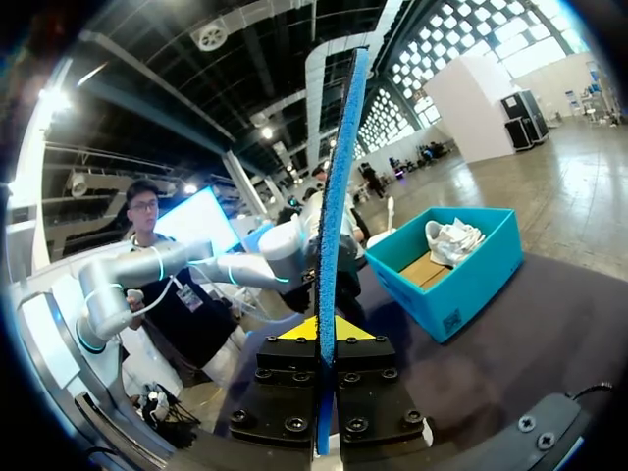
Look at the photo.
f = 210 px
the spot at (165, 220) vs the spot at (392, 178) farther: spot at (392, 178)
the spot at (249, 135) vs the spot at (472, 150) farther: spot at (249, 135)
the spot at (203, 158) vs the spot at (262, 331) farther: spot at (203, 158)
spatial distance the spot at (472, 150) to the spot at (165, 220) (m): 6.66
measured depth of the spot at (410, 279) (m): 0.60
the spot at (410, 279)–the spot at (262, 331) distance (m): 0.68
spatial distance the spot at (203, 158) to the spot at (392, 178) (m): 6.89
